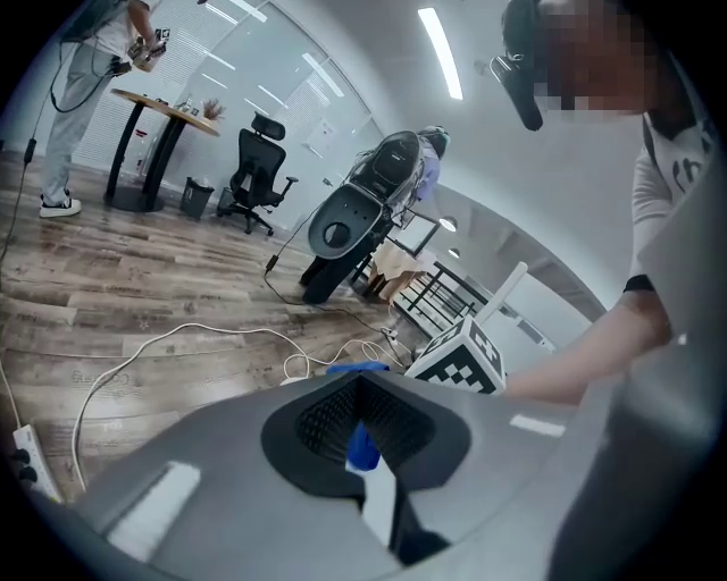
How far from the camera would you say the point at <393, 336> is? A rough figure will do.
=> It's roughly 171 cm from the lens.
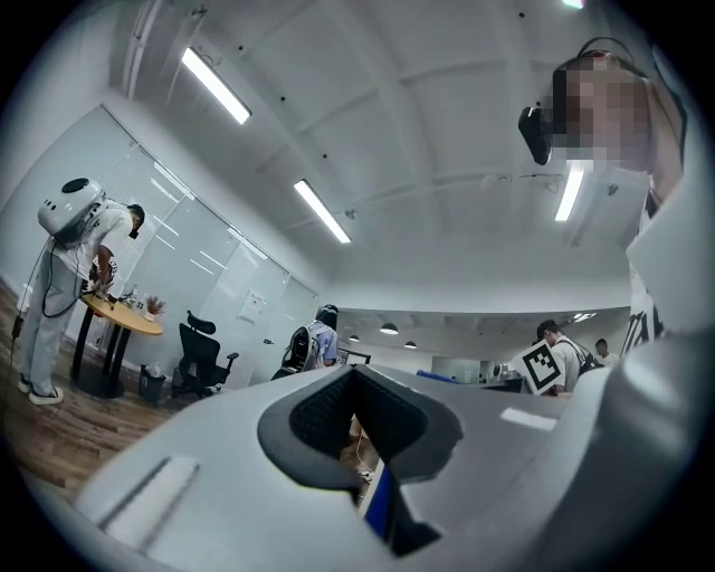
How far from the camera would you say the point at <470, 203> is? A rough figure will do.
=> It's roughly 247 cm from the lens.
